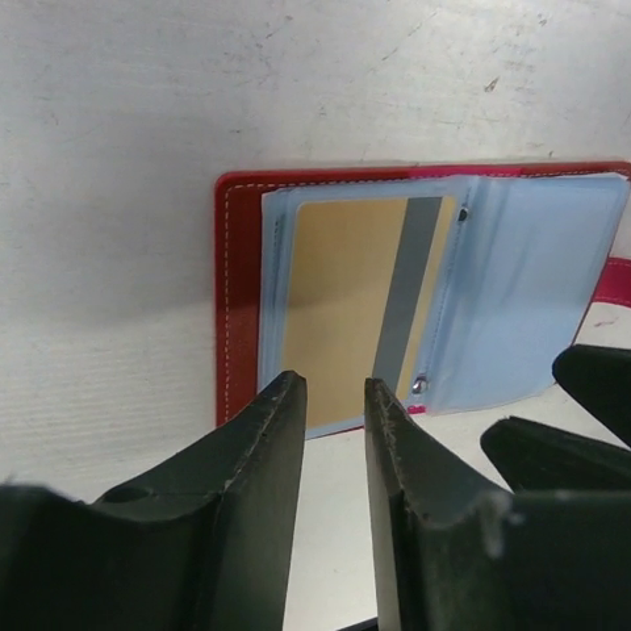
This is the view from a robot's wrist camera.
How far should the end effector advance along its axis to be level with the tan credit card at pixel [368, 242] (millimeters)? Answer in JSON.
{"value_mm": 50}
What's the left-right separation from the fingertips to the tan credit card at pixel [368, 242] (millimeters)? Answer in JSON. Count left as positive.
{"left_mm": -10}
